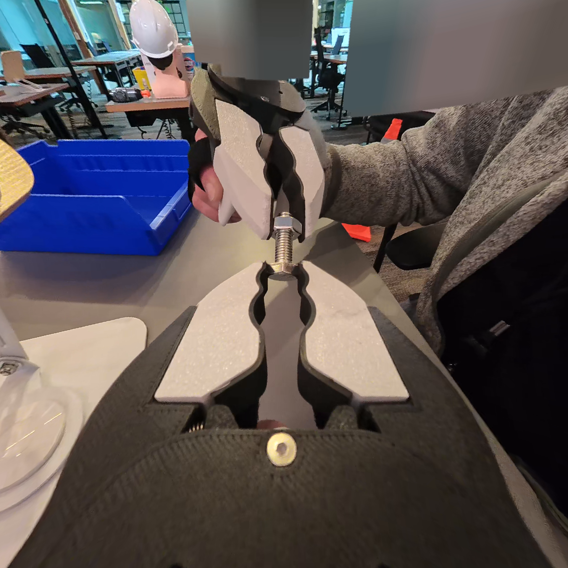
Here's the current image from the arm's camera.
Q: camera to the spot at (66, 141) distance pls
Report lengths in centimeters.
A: around 43.8cm
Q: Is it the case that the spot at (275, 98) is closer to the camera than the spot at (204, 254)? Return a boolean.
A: true
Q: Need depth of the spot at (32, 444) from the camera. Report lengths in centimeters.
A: around 18.7cm
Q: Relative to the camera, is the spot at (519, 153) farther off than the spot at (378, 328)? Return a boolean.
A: true
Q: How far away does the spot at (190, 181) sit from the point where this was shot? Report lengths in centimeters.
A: around 21.8cm
